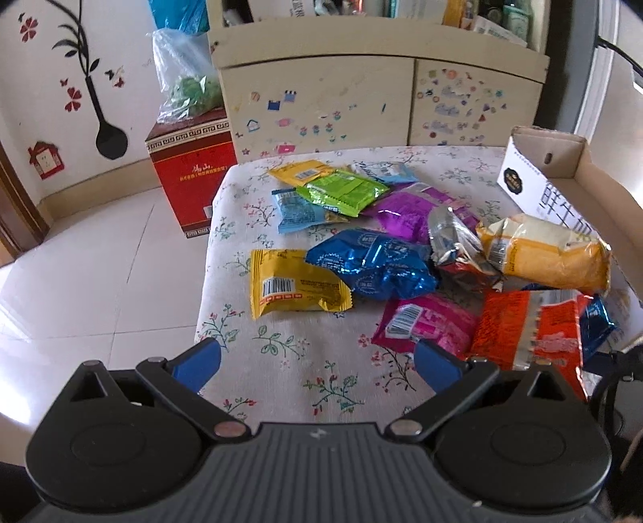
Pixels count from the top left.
Poking the cardboard box at pixel (563, 177) so it moves away from the image's vertical centre line: left or right side?
Answer: left
Suppose the robot wants the cardboard box at pixel (563, 177) to leave its view as fast as possible. Should it rotate the camera right or left?
Answer: left
